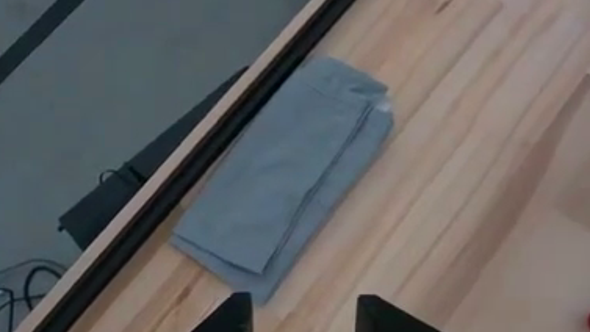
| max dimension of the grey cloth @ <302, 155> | 25.1 centimeters |
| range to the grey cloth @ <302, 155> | 50.6 centimeters |
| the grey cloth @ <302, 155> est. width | 11.8 centimeters |
